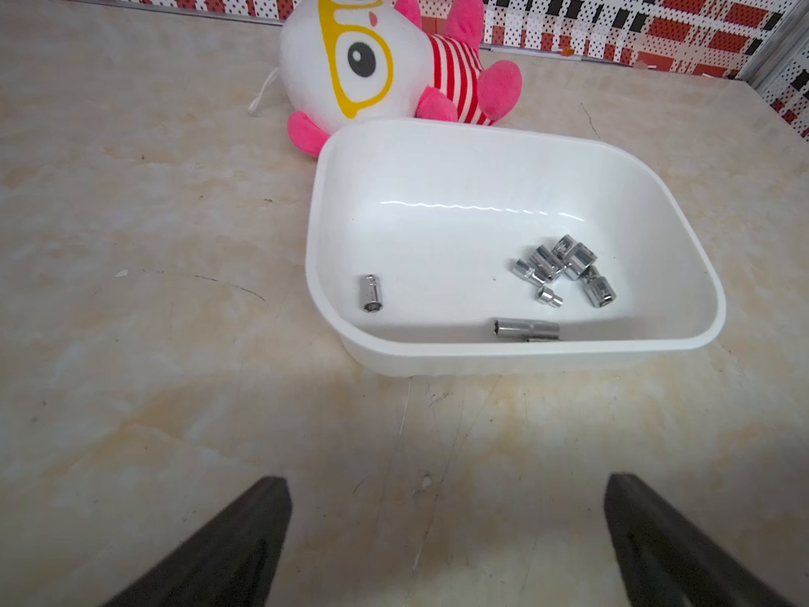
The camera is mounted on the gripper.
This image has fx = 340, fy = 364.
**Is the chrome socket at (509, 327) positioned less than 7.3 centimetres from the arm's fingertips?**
no

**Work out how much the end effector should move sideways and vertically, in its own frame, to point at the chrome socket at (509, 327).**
right by 4.5 centimetres, down by 3.5 centimetres

